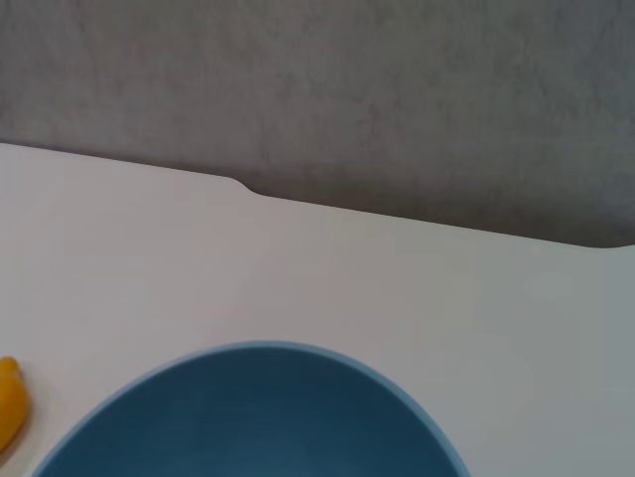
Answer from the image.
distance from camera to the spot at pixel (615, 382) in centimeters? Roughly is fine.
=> 37 cm
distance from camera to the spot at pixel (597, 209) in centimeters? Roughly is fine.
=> 51 cm
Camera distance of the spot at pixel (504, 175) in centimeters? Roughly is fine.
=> 52 cm
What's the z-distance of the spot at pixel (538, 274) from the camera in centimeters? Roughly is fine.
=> 46 cm
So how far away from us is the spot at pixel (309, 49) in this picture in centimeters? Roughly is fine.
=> 53 cm
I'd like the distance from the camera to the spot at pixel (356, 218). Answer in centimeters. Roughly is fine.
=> 55 cm
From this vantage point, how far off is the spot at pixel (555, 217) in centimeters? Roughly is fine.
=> 53 cm
